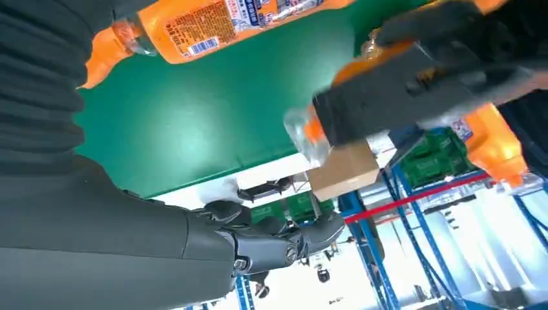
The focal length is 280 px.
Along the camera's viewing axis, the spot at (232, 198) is 1027 millimeters out.
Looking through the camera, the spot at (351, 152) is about 839 millimeters away.
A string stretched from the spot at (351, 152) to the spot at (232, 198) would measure 460 millimeters.
